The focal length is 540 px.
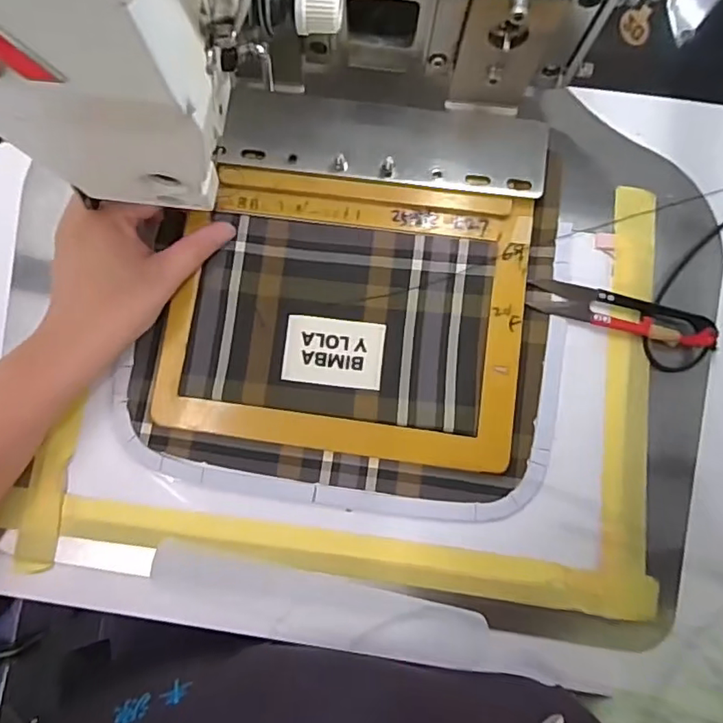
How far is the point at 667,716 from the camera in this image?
0.963 feet

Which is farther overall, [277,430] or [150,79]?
[277,430]

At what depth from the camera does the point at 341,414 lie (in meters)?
0.325

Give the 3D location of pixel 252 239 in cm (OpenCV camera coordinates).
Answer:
(-7.0, -7.8, 34.1)

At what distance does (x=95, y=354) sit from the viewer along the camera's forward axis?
0.967ft

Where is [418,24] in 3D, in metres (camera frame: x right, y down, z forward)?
(0.031, -0.187, 0.299)

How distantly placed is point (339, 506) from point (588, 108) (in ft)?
0.978

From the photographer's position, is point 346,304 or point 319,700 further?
point 346,304

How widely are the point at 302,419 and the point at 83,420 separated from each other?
13.4 centimetres

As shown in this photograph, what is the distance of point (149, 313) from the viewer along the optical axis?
1.017 feet

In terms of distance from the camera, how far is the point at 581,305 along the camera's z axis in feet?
1.104

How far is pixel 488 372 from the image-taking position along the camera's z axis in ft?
1.081

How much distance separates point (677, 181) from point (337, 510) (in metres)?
0.293

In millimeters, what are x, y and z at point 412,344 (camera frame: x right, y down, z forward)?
(31, -10, 334)

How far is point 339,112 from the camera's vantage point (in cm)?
34.3

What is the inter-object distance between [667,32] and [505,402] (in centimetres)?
29.8

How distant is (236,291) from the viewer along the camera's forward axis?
1.104 ft

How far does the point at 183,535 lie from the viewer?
0.314 meters

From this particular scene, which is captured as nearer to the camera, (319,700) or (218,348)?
(319,700)

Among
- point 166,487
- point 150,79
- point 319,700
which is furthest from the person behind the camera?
point 166,487

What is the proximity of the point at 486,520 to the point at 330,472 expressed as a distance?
0.306 feet

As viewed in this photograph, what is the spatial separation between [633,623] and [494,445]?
0.396ft

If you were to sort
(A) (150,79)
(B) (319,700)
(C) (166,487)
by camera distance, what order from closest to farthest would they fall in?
(A) (150,79), (B) (319,700), (C) (166,487)
